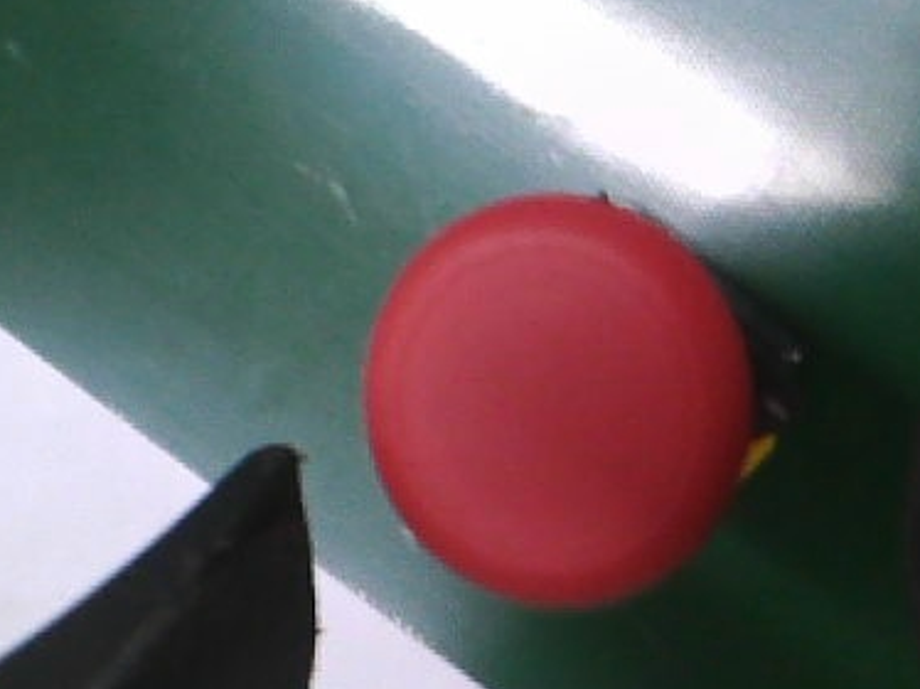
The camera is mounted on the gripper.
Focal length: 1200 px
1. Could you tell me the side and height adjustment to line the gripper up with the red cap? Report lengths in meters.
0.005 m to the left / 0.011 m up
